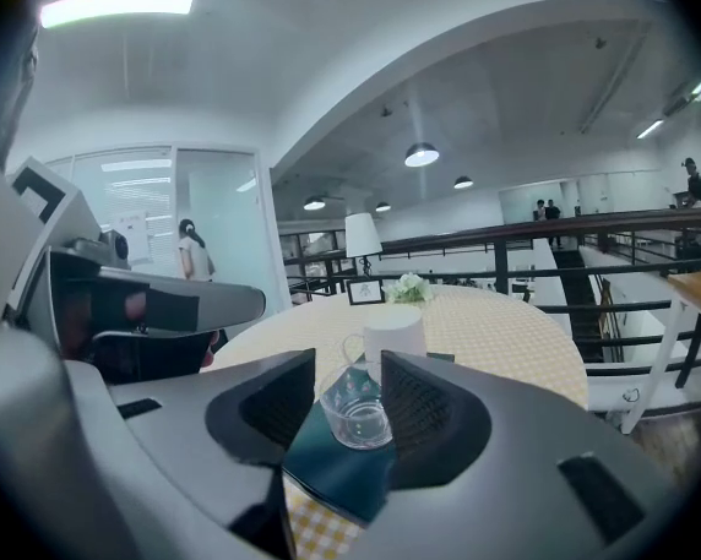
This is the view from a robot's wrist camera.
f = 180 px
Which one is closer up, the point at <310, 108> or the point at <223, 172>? the point at <310, 108>
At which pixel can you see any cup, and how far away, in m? <395, 331>, 0.21m
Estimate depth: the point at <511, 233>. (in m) around 0.66m
